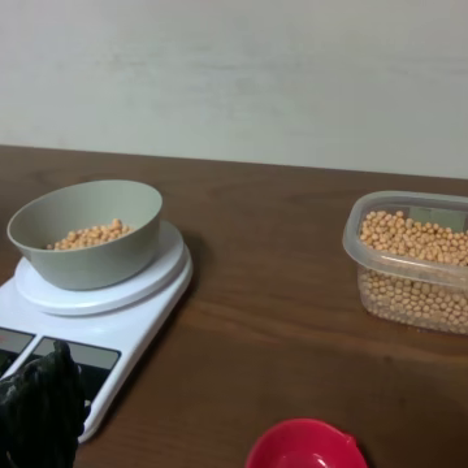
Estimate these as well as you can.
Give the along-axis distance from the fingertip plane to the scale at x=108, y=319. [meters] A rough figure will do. 0.19 meters.
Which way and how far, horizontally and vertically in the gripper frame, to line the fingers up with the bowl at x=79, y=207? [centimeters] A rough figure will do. Left by 19 centimeters, down by 7 centimeters.
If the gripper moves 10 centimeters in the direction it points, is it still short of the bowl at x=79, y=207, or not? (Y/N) Y.
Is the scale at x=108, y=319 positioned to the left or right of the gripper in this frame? Left.
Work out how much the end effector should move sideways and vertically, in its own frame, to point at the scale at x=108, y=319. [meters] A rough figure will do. Left by 0.13 meters, down by 0.12 meters.
